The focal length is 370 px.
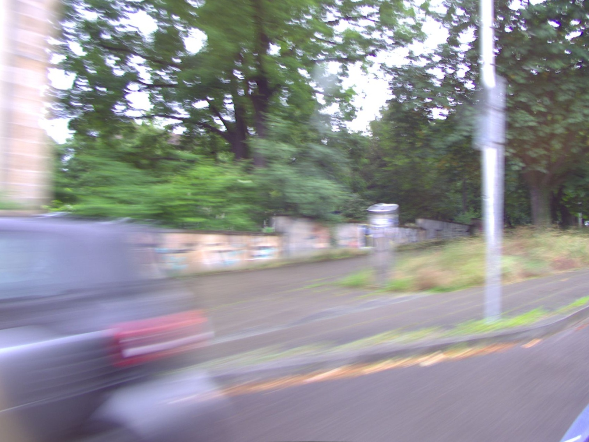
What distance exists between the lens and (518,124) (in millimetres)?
15100

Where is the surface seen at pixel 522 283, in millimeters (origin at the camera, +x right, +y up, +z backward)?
(4733, -1254, -7389)

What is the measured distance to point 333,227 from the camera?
13.9 meters

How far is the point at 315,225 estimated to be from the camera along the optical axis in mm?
13256

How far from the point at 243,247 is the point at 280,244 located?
1.55m

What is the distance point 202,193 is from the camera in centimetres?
1000

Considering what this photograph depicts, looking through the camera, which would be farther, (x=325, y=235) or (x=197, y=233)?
(x=325, y=235)

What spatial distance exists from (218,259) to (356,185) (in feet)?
72.2

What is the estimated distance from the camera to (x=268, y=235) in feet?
37.4

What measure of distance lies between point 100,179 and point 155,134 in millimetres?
14419

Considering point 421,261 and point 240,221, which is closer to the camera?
point 421,261

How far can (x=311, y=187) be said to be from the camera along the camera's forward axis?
11260 millimetres

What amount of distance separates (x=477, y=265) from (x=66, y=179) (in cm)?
1017

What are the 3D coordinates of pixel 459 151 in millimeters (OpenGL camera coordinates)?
(12401, 4978, -26831)

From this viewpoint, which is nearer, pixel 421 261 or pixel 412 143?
pixel 421 261

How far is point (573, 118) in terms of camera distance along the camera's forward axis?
45.4 ft

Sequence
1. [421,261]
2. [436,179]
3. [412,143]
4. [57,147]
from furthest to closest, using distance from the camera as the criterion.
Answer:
[57,147]
[436,179]
[412,143]
[421,261]

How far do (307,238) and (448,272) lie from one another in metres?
5.95

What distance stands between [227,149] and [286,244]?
21.9m

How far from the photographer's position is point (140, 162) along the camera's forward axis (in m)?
25.1

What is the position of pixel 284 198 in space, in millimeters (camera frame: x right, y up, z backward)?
(-342, 713, -12174)

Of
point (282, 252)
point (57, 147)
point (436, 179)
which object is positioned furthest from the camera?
point (57, 147)

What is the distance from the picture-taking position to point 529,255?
31.7 ft
